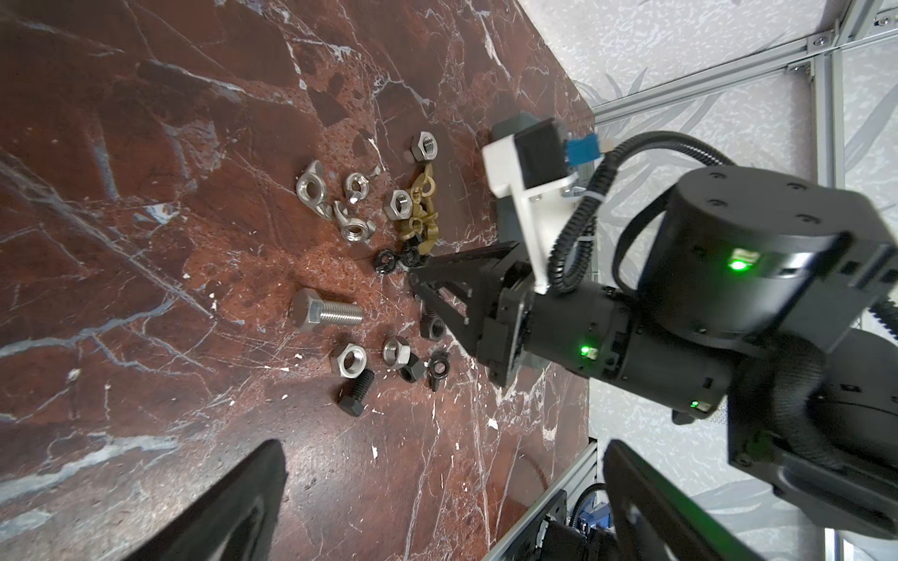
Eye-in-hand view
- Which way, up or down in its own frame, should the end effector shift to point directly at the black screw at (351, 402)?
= down
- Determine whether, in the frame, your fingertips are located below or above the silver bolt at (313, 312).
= Below
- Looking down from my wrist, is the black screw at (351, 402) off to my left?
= Yes
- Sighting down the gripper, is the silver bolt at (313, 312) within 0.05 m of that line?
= No
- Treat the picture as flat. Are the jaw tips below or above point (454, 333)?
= Below
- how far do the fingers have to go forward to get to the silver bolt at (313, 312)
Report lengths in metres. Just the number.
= 0.114
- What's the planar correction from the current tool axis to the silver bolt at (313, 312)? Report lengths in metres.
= left: 0.085, then down: 0.022
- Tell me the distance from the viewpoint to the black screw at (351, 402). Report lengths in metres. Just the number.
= 0.235
